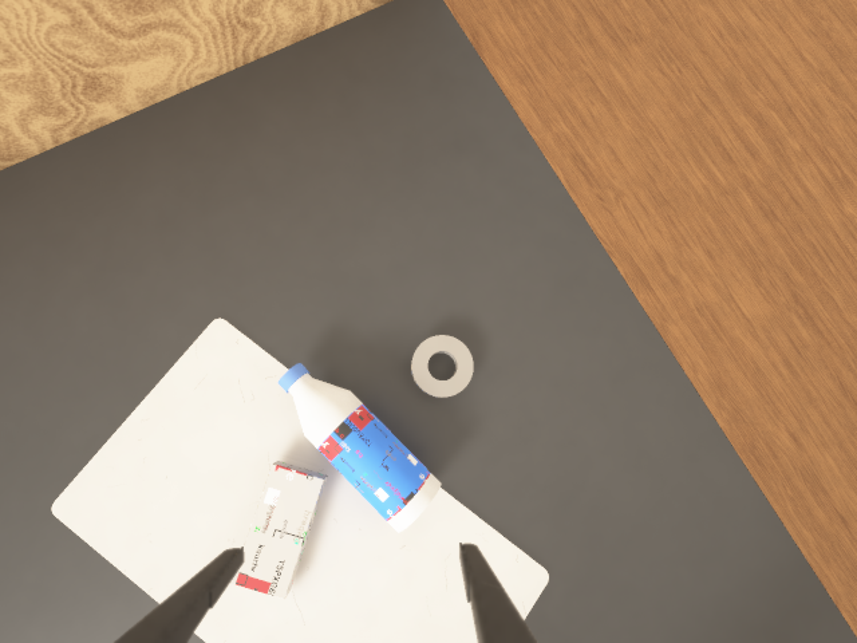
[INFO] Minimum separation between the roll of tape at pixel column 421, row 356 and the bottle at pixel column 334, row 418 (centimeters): 5.4
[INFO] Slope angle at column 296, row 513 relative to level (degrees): 0
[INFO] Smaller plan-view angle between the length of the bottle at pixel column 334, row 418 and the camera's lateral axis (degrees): 44
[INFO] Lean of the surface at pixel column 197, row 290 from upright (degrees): 90
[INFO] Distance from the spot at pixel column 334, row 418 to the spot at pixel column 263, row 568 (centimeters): 16.2
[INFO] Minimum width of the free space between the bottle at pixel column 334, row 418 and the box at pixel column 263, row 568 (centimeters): 1.8
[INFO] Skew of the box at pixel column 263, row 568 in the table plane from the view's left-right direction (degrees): 73
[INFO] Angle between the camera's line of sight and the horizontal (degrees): 79
